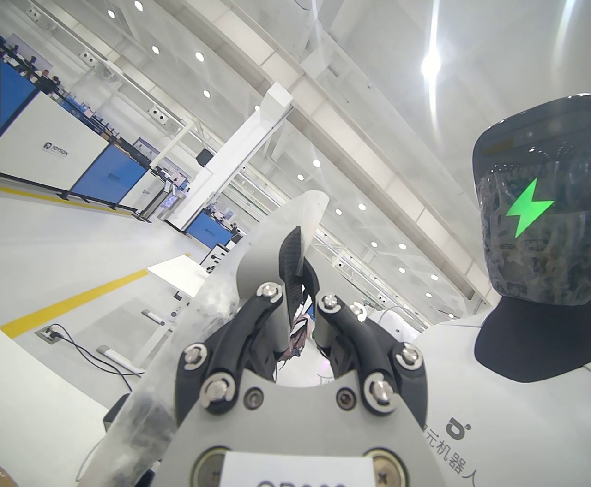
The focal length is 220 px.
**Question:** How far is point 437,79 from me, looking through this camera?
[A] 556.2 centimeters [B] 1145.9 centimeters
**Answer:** A

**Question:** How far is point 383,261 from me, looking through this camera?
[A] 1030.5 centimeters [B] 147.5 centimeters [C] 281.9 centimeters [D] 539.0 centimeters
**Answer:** A

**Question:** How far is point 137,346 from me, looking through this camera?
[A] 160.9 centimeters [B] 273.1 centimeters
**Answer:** A

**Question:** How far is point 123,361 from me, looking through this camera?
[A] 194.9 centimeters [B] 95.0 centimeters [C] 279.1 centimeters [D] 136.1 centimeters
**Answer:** D

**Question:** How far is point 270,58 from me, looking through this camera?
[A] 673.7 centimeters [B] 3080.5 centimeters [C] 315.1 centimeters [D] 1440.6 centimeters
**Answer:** A

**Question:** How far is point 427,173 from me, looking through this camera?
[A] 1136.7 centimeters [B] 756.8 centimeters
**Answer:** B

